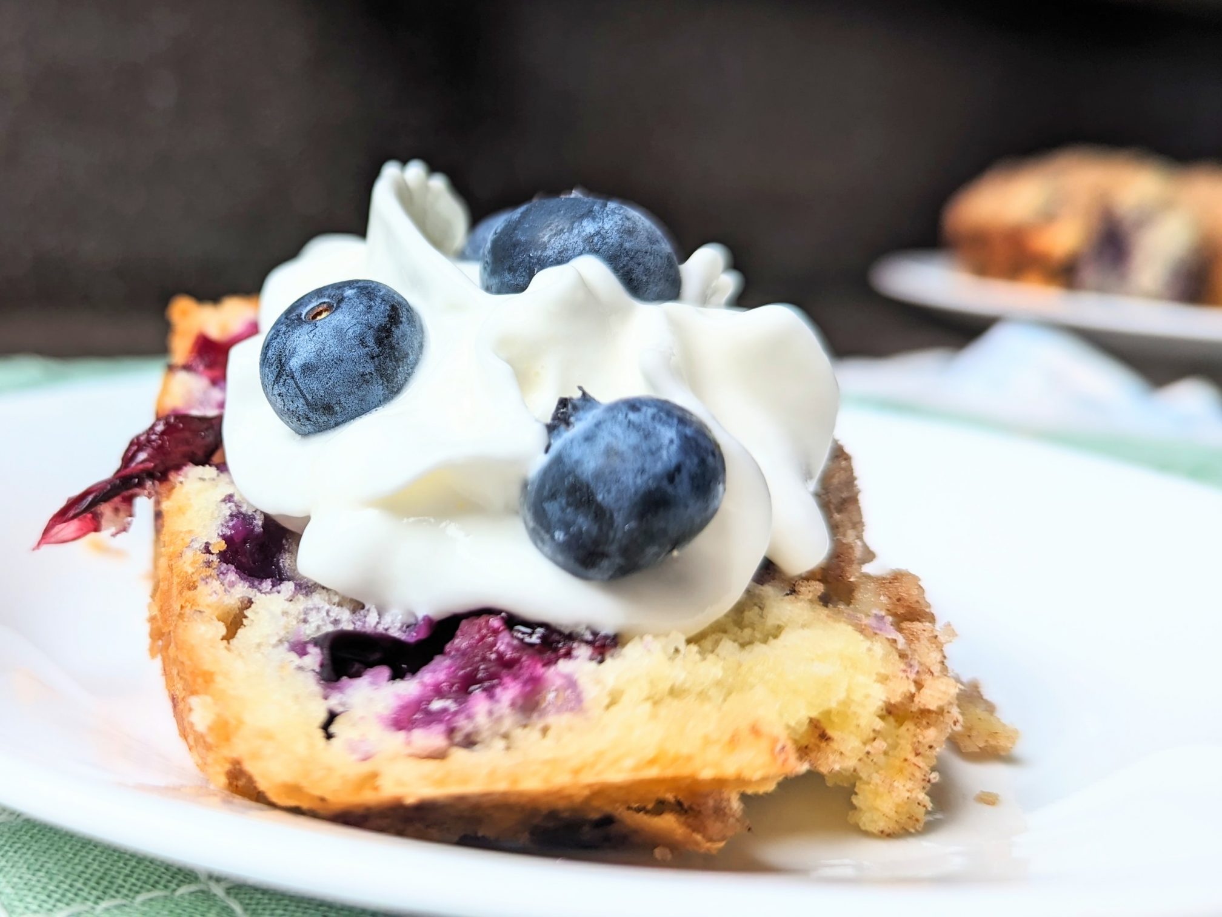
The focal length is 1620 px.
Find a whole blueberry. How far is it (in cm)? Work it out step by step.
Location: (622, 484)
Opposite edges: (528, 534), (713, 436)
Span in pixels = sqrt((713 - 528)^2 + (534 - 436)^2) = 209 px
Real span: about 1.6 cm
Distance = focal length * real span / span in pixels = 1620 * 1.6 / 209 = 12.4 cm
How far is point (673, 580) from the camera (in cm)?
13.2
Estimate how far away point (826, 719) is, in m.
0.13
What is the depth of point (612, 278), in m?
0.14
